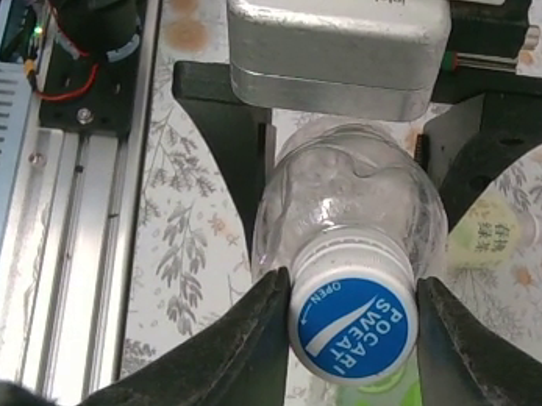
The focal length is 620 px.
[request] Please determine how far apart the spot at 7,181 and the spot at 52,52 are. Give it in centimeters. Format: JSON
[reply] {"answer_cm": 12.3}
[request] From this vantage point, how far off is the spot at 360,175? Give it in centimeters. Format: JSON
[reply] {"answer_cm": 16.9}
[request] Say which is more distant from the camera: the spot at 216,313 or the spot at 152,8. Format: JSON
[reply] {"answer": "spot at 152,8"}
[request] which is nearer, the spot at 7,181 or the spot at 388,302
Format: JSON
[reply] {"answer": "spot at 388,302"}
[request] Estimate how far the spot at 360,175 lies from the spot at 152,8 in the physical scene. Give it in centimeters. Format: JSON
[reply] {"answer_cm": 48.4}
[request] Is the spot at 28,258 nearer than 20 cm to the camera or not? Format: JSON
[reply] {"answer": false}
